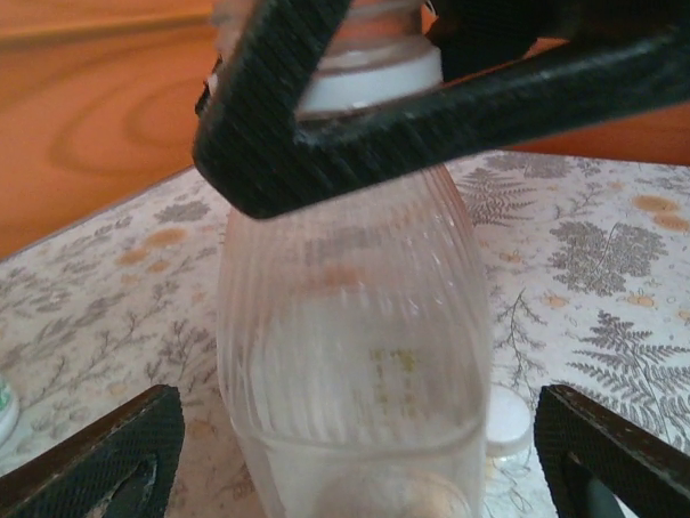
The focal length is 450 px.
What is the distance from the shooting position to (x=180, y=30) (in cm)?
61.1

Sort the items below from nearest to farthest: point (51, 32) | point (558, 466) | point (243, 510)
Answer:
point (558, 466), point (243, 510), point (51, 32)

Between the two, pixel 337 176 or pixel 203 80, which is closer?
pixel 337 176

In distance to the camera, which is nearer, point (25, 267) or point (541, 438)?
point (541, 438)

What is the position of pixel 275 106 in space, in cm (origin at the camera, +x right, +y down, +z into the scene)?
(-0.9, -2.0, 5.7)

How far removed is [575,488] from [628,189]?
18.71 inches

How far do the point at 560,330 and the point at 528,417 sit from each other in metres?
0.089

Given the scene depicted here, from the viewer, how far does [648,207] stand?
427mm

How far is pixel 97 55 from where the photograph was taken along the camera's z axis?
519mm

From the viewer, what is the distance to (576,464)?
80 mm

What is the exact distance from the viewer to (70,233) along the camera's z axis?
1.544 feet

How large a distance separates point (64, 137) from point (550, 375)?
1.796 ft

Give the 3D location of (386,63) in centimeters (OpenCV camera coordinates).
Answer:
(0.8, -3.7, 8.4)

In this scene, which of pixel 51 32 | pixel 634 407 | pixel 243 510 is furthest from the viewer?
pixel 51 32

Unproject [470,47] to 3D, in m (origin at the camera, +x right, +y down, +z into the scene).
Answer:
(0.031, -0.051, 0.107)

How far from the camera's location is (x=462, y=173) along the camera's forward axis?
533mm

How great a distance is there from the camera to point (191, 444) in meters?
0.235

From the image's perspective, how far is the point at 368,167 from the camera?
0.207 feet

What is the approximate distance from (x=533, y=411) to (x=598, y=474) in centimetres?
18.2

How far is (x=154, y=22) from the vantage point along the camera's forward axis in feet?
1.883

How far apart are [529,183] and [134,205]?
45.7cm

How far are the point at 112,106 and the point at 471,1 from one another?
0.565 metres

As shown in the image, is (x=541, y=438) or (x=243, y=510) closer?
(x=541, y=438)
